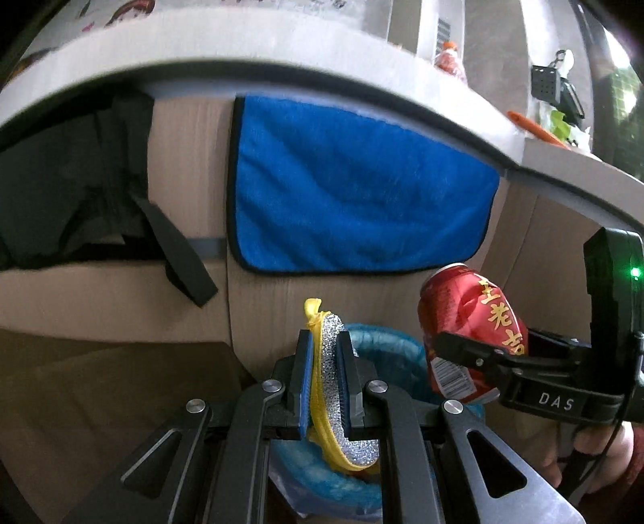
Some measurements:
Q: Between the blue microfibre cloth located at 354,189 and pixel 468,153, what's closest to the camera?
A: The blue microfibre cloth located at 354,189, by the look of it.
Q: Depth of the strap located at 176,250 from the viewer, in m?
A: Depth: 0.181 m.
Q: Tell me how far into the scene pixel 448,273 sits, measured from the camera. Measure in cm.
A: Its depth is about 17.8 cm.
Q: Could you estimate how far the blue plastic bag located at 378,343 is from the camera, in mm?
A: The camera is 310 mm from the blue plastic bag located at 378,343.
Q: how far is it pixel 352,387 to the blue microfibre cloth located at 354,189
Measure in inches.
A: About 7.3 in.
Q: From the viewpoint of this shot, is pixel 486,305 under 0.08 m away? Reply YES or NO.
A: NO
